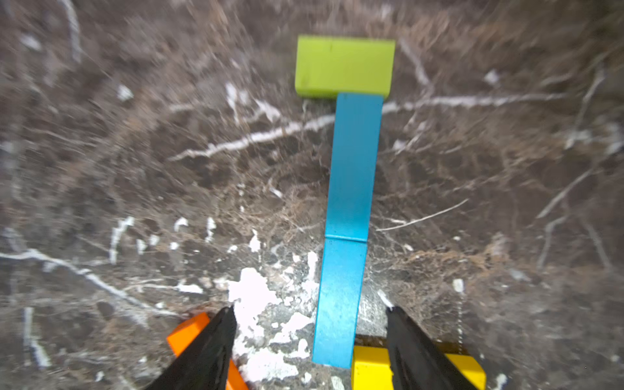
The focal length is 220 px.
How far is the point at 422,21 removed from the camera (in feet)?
0.47

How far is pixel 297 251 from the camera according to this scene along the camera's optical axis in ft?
0.55

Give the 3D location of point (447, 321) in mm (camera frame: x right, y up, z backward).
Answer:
(104, -89, -165)

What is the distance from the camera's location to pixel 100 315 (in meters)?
0.19

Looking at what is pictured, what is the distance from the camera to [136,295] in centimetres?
18.4

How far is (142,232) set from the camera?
0.18 metres

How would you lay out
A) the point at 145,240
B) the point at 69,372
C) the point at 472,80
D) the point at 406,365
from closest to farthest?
the point at 406,365, the point at 472,80, the point at 145,240, the point at 69,372

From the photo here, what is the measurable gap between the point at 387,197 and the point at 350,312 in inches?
3.17

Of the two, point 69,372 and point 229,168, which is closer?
point 229,168

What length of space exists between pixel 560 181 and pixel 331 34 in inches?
7.13

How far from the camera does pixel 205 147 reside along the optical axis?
0.17 m

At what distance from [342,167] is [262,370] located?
0.553ft

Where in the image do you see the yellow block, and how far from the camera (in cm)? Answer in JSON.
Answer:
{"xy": [371, 367], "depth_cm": 15.8}

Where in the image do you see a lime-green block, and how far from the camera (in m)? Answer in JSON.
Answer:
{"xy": [344, 66], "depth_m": 0.137}

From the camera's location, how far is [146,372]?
0.19 meters

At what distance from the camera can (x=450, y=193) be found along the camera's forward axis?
154 mm

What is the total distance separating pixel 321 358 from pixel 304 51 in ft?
0.65

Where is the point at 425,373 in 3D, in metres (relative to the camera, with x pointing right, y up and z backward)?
(0.034, -0.049, -0.064)

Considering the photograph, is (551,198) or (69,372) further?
(69,372)
